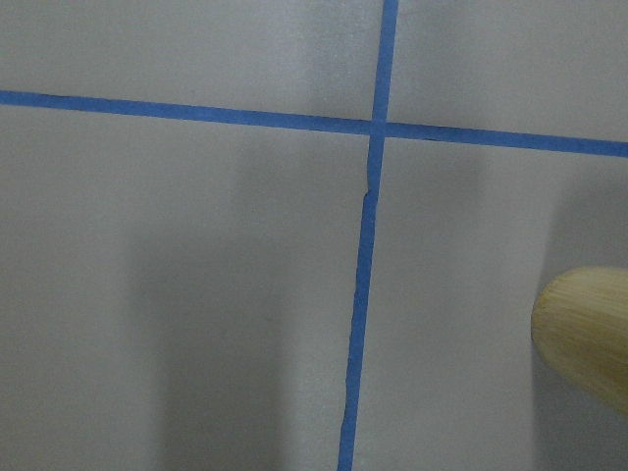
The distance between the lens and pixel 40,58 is 0.320 m.
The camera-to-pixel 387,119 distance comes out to 0.313 m.
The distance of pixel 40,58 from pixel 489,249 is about 0.342 m.
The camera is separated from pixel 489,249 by 0.313 m.
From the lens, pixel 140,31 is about 0.317 m away.
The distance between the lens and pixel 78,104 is 0.319 m.
